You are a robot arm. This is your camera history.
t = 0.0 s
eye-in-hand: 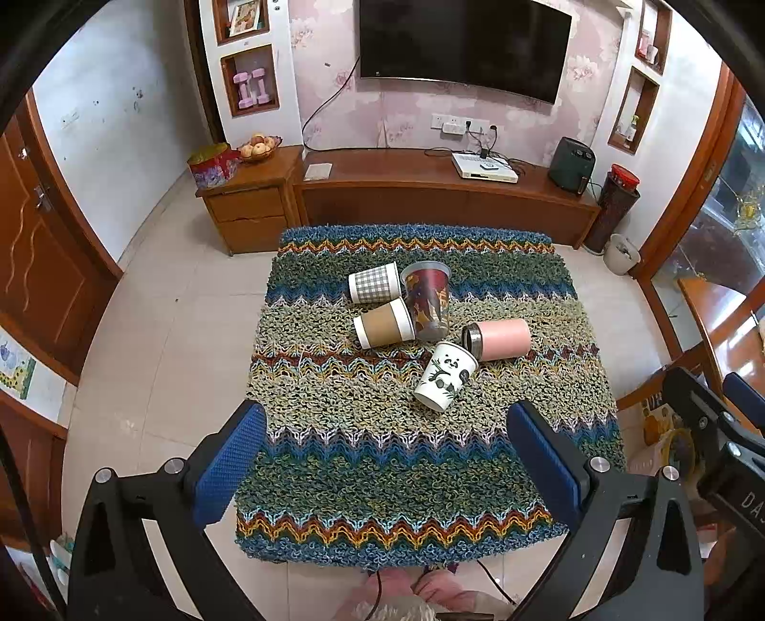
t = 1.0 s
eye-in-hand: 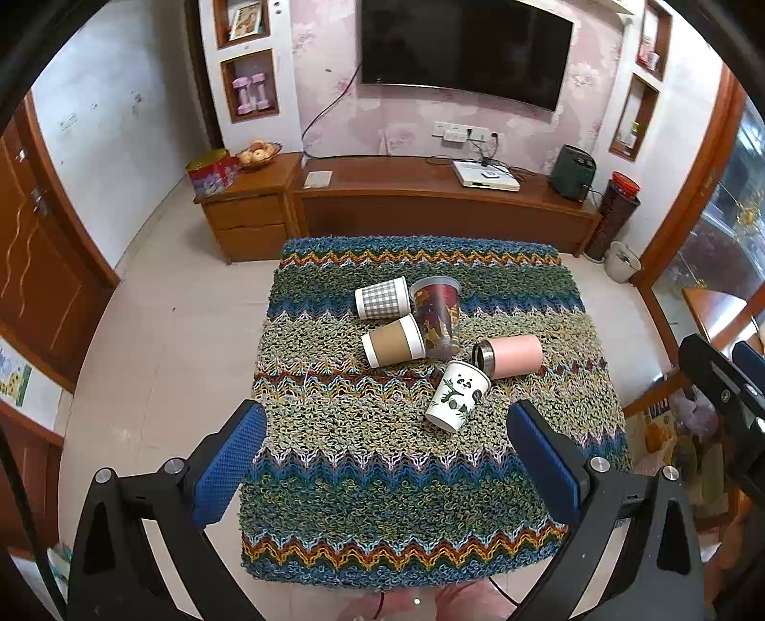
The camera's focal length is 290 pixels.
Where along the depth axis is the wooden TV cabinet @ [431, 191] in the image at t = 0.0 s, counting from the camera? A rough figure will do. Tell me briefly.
Roughly 1.32 m from the viewpoint.
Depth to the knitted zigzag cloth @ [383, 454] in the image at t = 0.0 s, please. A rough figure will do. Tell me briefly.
Somewhere near 0.39 m.
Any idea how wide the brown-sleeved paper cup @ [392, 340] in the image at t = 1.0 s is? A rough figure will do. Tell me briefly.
Just about 0.08 m.
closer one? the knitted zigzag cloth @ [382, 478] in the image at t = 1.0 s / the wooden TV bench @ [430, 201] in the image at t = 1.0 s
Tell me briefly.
The knitted zigzag cloth is closest.
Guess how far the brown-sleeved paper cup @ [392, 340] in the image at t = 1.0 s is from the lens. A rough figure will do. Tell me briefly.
0.42 m.
